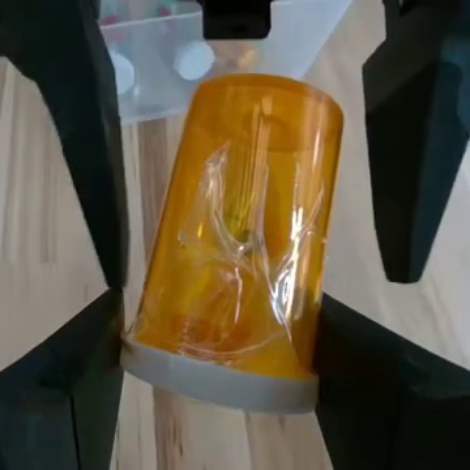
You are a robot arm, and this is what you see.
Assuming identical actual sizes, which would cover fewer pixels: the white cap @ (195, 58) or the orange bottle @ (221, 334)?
the white cap

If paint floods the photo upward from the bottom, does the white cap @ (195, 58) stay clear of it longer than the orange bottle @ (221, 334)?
yes

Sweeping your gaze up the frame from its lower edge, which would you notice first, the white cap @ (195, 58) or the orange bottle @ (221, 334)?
the orange bottle

